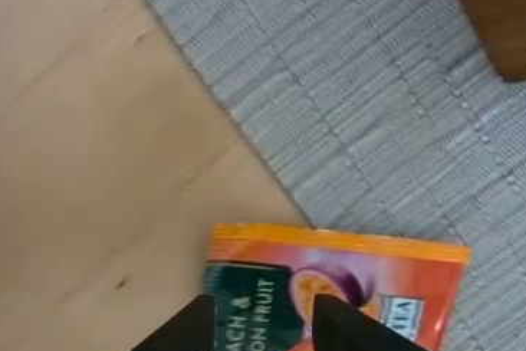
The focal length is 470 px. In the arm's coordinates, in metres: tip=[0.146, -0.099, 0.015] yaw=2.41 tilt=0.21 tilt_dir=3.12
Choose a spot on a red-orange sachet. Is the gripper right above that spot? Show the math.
Red-orange sachet: at (298, 345)
Where the gripper would land: (231, 287)
Gap right in the image ≈ 0.020 m
Gap up in the image ≈ -0.019 m
Image right, in the arm's axes = (cos(yaw), sin(yaw)) = (cos(2.41), sin(2.41)) = (-0.744, 0.668)
Image up, in the arm's axes = (-sin(yaw), cos(yaw)) = (-0.668, -0.744)
Move = gap right × image right + gap up × image up = 0.020 × (-0.744, 0.668) + (-0.019) × (-0.668, -0.744) = (-0.002, 0.027) m
Goal = tip + move = (0.146, -0.099) + (-0.002, 0.027) = (0.144, -0.072) m
Distance to move = √((-0.002)² + 0.027²) = 0.027 m
Lined up (within 0.02 m)? 0.027 ≥ 0.02, so no
